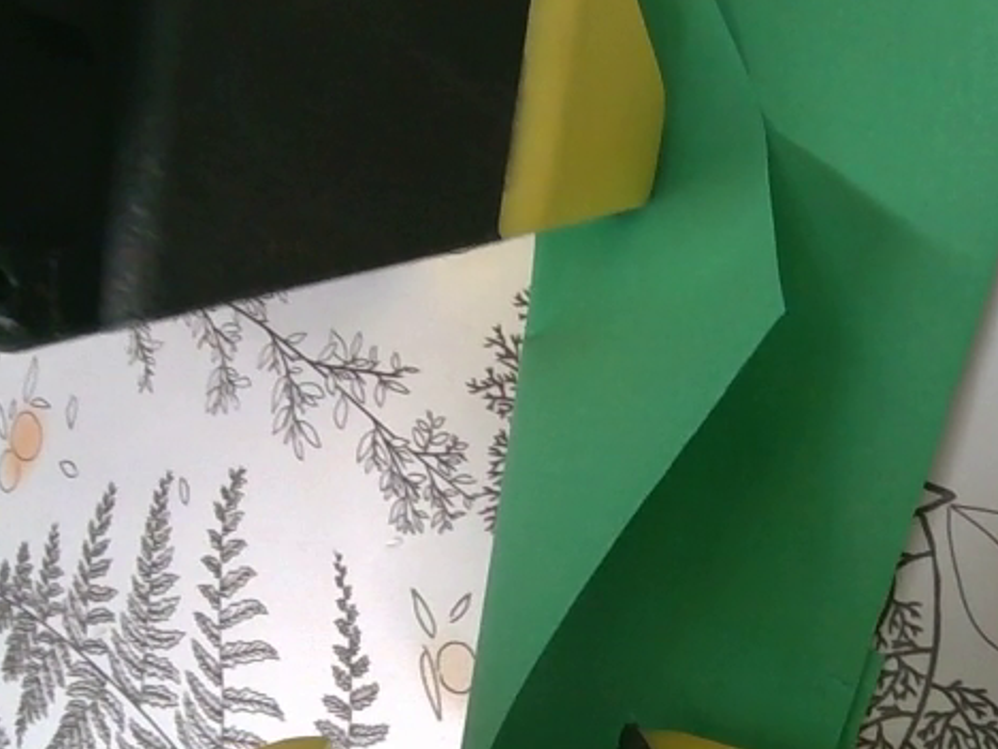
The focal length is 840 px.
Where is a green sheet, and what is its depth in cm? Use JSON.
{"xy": [900, 65], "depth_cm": 9.6}
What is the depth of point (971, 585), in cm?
8.8
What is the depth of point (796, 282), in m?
0.099
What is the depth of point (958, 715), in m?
0.087
